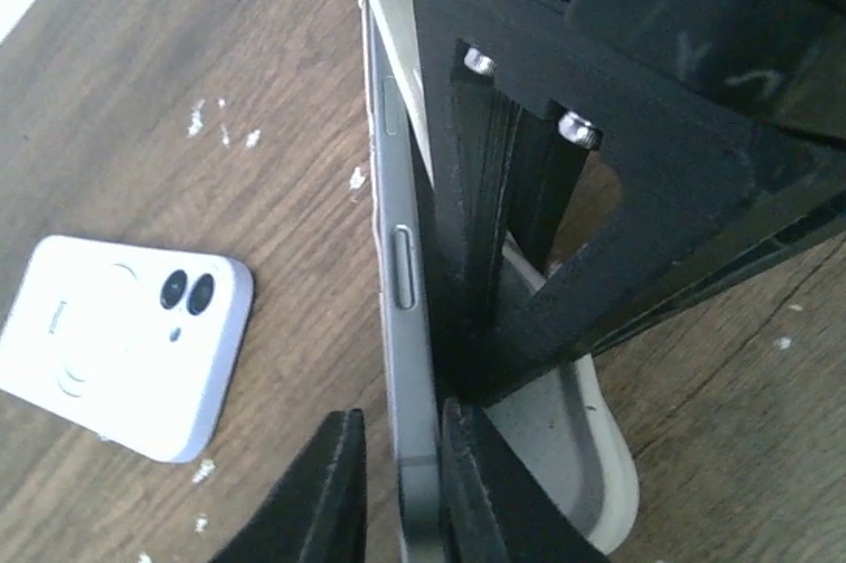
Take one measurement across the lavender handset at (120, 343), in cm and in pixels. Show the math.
Physical size ~ 7.4 cm
Endpoints: (89, 429), (156, 249)
Size in pixels = sqrt((156 - 89)**2 + (429 - 249)**2) = 192 px
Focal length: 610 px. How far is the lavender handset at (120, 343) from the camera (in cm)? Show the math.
Depth = focal length * physical size / size in pixels = 610 * 7.4 / 192 = 23.5 cm
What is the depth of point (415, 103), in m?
0.125
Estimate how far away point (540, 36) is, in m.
0.077
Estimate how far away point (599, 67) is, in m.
0.071
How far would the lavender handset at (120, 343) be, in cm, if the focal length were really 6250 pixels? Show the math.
Depth = focal length * physical size / size in pixels = 6250 * 7.4 / 192 = 240.9 cm
